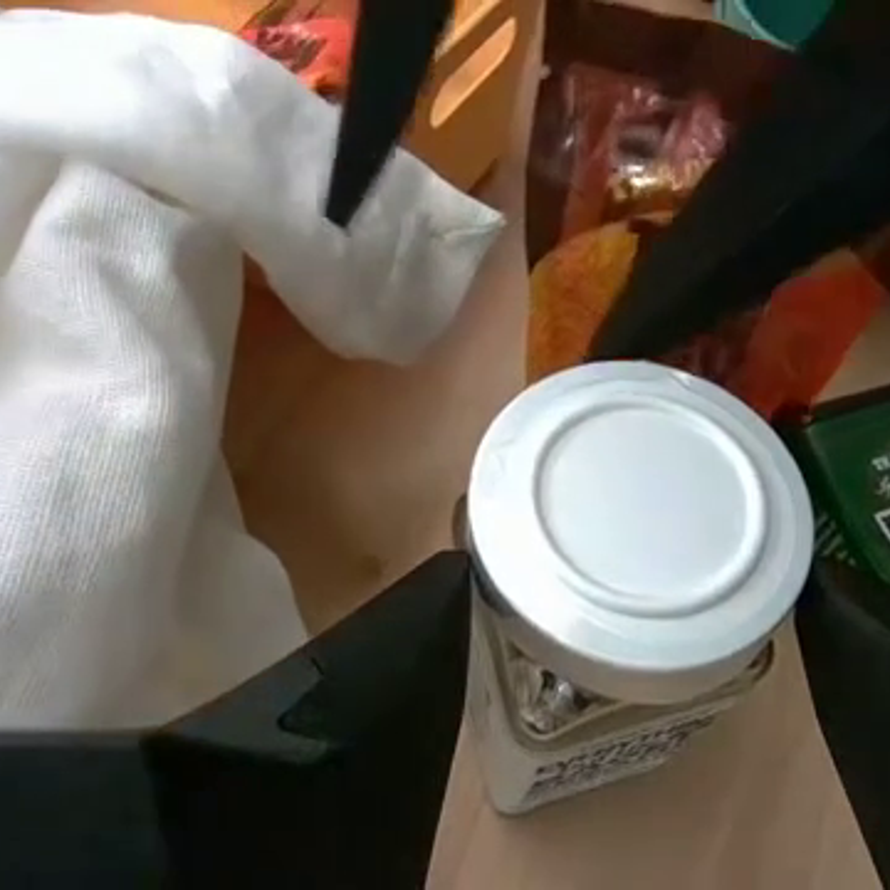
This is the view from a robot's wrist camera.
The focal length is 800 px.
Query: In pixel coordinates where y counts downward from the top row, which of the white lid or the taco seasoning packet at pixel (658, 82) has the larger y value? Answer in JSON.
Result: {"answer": "the white lid"}
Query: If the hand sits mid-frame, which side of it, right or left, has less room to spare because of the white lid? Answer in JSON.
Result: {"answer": "right"}
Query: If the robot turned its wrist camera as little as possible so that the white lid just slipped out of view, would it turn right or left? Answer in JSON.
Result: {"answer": "left"}
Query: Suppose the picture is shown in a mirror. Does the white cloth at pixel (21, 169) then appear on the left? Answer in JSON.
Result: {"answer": "no"}
